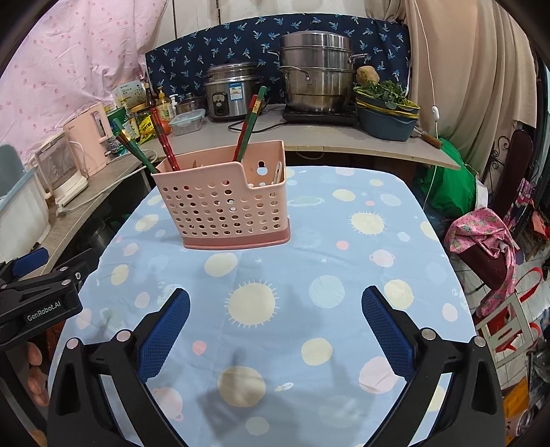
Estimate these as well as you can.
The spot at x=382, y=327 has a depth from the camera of 7.7 cm.
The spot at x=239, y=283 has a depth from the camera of 28.7 cm.
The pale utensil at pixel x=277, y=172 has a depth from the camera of 31.0 cm.
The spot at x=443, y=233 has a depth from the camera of 77.2 cm.
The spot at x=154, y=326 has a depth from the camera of 6.9 cm.
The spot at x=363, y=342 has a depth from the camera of 20.9 cm.
